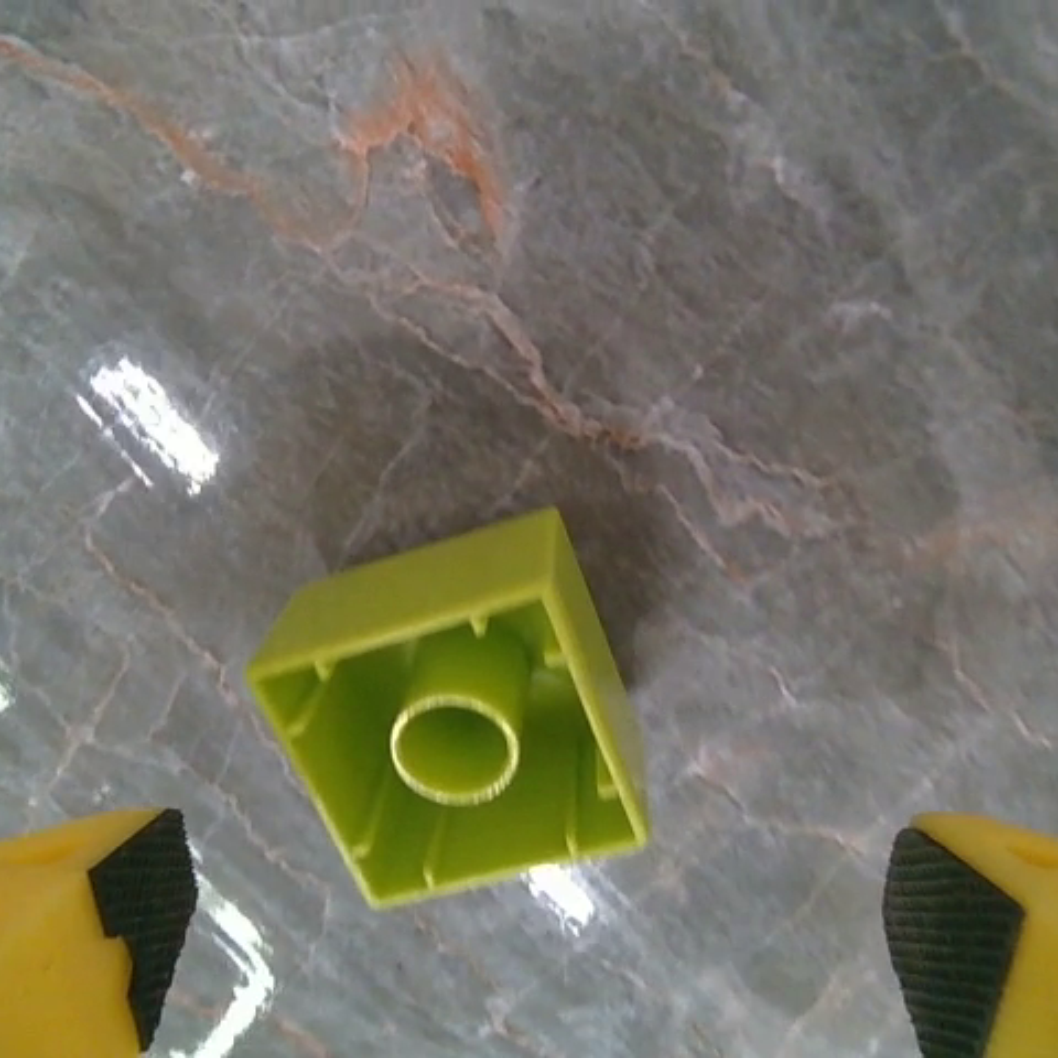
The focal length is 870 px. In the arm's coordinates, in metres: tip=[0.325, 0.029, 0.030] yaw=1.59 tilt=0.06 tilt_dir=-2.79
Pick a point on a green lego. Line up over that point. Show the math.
Green lego: at (437, 684)
Where the gripper would land: (538, 851)
Error right in the image ≈ -0.010 m
Error up in the image ≈ 0.021 m
Image right, in the arm's axes = (cos(yaw), sin(yaw)) = (cos(1.59), sin(1.59)) = (-0.019, 1.000)
Image up, in the arm's axes = (-sin(yaw), cos(yaw)) = (-1.000, -0.019)
Move = error right × image right + error up × image up = -0.010 × (-0.019, 1.000) + 0.021 × (-1.000, -0.019) = (-0.021, -0.010) m
New position = tip + move = (0.325, 0.029) + (-0.021, -0.010) = (0.304, 0.019) m
Distance to move = √((-0.021)² + (-0.010)²) = 0.023 m
Lined up before the move (within 0.02 m)? 0.023 ≥ 0.02, so no
